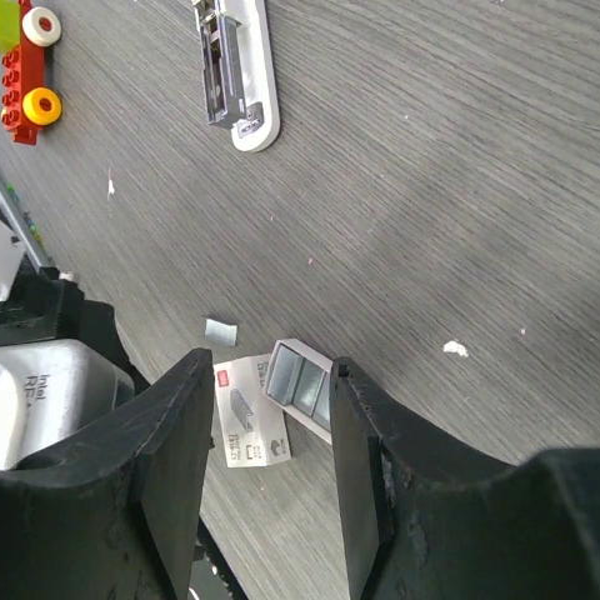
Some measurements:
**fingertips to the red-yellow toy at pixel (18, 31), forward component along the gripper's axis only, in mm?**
About 358 mm.

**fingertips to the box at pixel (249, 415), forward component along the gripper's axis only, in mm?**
About 47 mm.

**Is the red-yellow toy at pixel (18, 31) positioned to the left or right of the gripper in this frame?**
Left.

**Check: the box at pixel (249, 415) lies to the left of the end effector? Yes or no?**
Yes.

